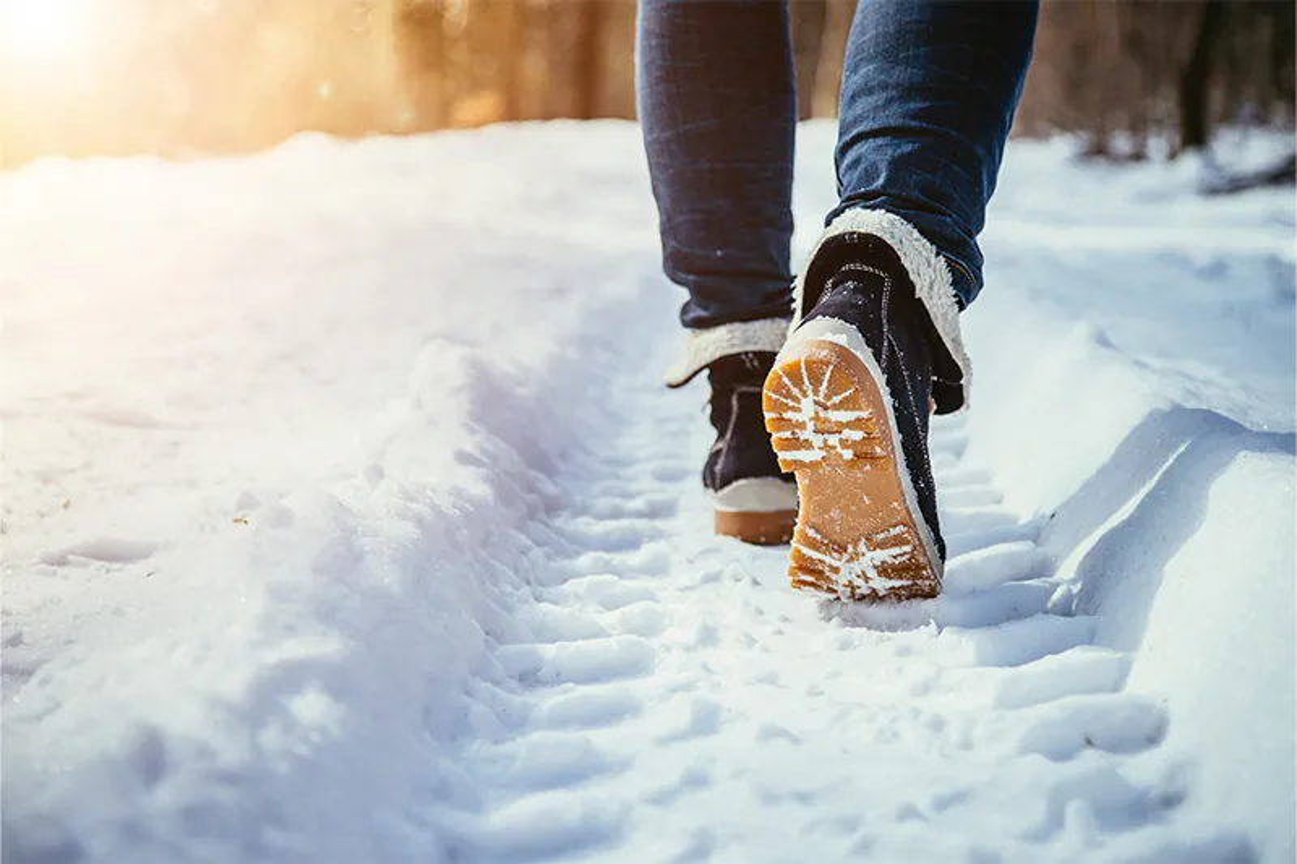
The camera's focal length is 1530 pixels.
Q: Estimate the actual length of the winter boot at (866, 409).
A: Best guess, 26.9 centimetres.
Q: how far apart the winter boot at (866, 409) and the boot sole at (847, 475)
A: It's about 5.4 centimetres.
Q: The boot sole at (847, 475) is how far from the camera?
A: Depth: 105.0 centimetres.
